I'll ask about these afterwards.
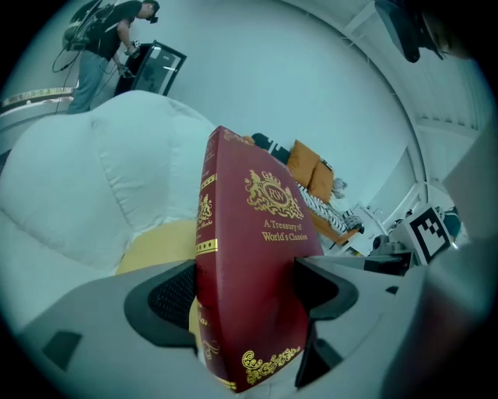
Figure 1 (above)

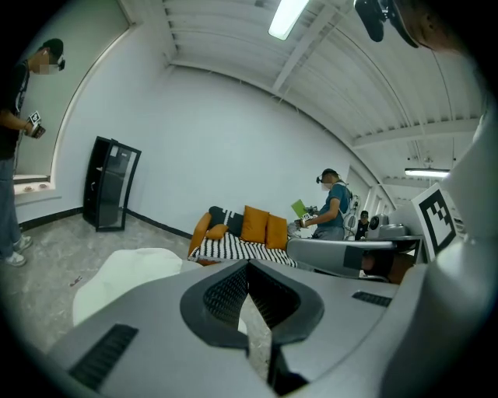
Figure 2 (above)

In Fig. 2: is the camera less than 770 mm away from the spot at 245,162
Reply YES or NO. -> NO
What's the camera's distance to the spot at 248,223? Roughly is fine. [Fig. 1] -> 84 mm
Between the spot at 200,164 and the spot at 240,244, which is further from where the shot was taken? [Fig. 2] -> the spot at 200,164
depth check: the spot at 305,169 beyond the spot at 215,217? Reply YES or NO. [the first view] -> YES
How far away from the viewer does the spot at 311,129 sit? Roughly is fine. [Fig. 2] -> 1792 mm
